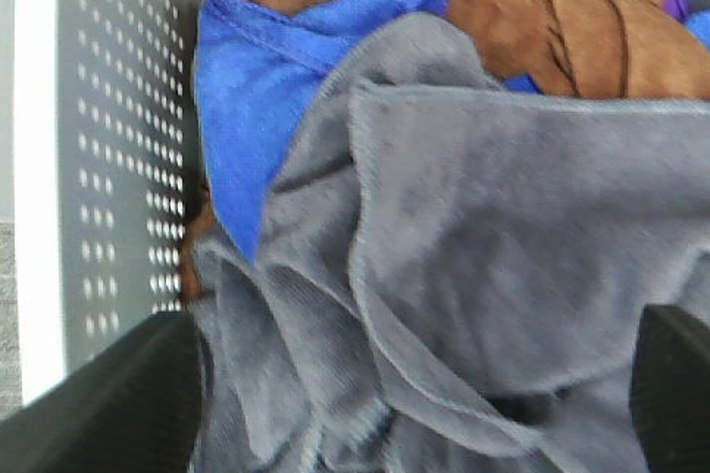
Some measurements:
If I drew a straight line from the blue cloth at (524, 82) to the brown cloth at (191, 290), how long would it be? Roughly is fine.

0.16 m

